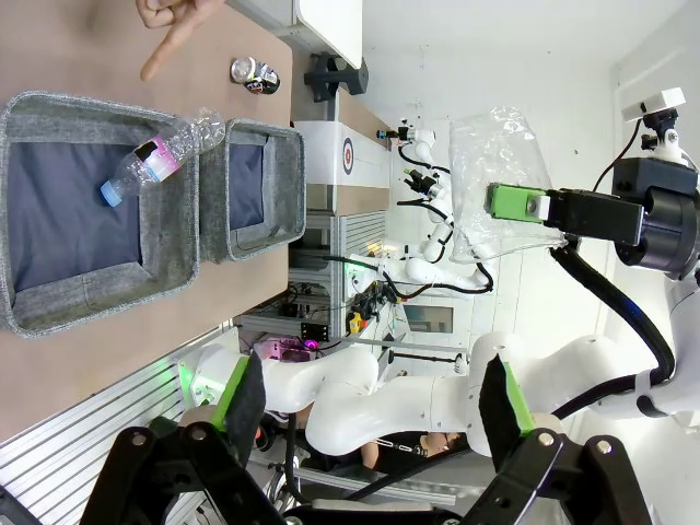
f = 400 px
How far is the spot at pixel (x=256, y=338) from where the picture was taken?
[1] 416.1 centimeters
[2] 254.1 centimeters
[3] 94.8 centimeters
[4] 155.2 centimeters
[2]
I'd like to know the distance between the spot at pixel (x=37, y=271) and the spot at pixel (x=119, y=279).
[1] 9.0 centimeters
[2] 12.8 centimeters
[2]
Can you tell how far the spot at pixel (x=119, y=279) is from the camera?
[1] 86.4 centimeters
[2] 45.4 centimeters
[2]
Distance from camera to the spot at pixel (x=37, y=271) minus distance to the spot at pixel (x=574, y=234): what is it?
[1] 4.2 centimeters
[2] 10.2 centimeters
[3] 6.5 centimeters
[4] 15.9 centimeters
[2]
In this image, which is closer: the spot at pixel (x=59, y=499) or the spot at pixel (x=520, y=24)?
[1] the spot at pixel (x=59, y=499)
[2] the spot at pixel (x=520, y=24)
[1]
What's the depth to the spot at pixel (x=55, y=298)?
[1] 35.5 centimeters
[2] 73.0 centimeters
[1]
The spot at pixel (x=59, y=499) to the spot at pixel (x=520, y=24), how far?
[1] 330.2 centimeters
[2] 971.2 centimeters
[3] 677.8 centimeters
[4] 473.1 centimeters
[1]
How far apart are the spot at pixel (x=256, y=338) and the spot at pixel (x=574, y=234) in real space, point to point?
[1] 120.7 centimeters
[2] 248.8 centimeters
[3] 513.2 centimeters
[2]
